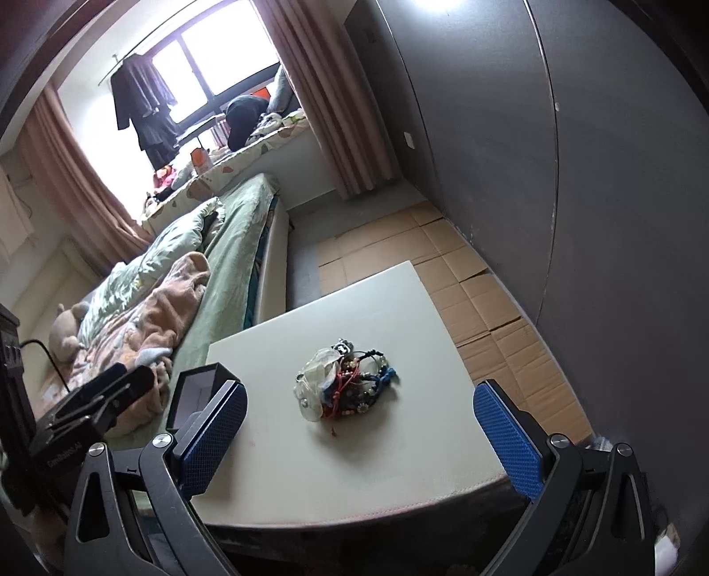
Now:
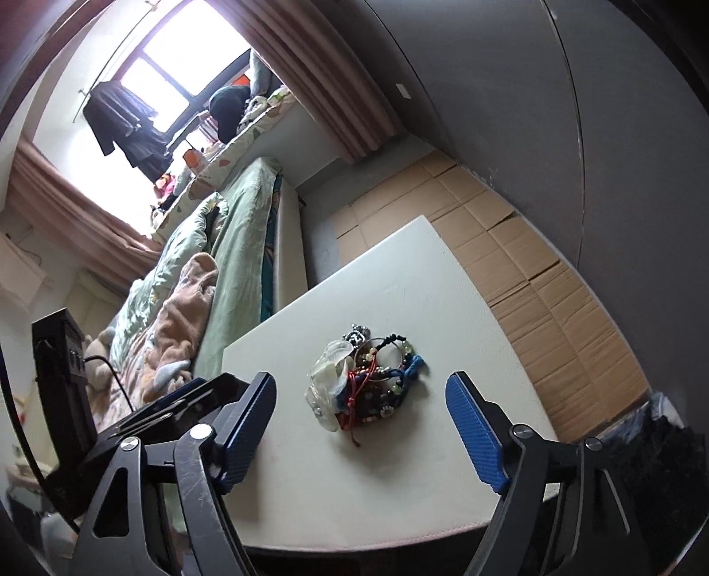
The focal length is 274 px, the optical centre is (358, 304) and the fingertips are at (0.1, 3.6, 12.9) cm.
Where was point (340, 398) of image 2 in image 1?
[326, 392]
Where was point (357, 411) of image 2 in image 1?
[339, 404]
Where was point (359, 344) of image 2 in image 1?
[345, 354]
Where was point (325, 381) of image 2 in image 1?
[314, 378]
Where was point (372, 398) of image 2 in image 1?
[351, 396]
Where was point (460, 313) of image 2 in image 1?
[433, 343]
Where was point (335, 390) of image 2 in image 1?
[323, 385]
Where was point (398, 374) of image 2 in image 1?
[375, 379]
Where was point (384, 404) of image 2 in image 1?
[361, 401]
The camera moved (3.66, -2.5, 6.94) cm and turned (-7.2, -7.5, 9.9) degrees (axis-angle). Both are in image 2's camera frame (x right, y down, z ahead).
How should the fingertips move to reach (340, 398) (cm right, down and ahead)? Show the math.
Match in image 1: (326, 392)
Lens distortion: small
Corrected for the turn = (326, 392) rotated by (7.2, 7.5, -9.9) degrees = (374, 356)
Disparity in y = 356 - 398 = -42 px
Pixels from centre = 356 - 304 = 52 px
Depth = (focal length * move down - pixels from centre * move ahead) / disparity = (274 * (-2.5) - 52 * 6.94) / (-42) = (-685 - 360.88) / (-42) = -1045.88 / (-42) = 24.9 cm
Right of the camera ~ -1.7 cm
Down from the camera ~ 9.0 cm
Offset = (right, down, depth) - fingertips = (-1.7, 9.0, 24.9) - (0.1, 3.6, 12.9) = (-1.8, 5.4, 12.0) cm
Between the fingers? no
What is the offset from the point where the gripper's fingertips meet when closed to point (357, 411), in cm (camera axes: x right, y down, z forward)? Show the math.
Match in image 1: (339, 404)
Lens distortion: small
Corrected for the turn = (339, 404) rotated by (7.2, 7.5, -9.9) degrees = (389, 366)
Disparity in y = 366 - 411 = -45 px
Pixels from centre = 366 - 304 = 62 px
Depth = (focal length * move down - pixels from centre * move ahead) / disparity = (274 * (-2.5) - 62 * 6.94) / (-45) = (-685 - 430.28) / (-45) = -1115.28 / (-45) = 24.8 cm
Right of the camera ~ 0.0 cm
Down from the camera ~ 10.2 cm
Offset = (right, down, depth) - fingertips = (0.0, 10.2, 24.8) - (0.1, 3.6, 12.9) = (-0.1, 6.6, 11.9) cm
Between the fingers? no
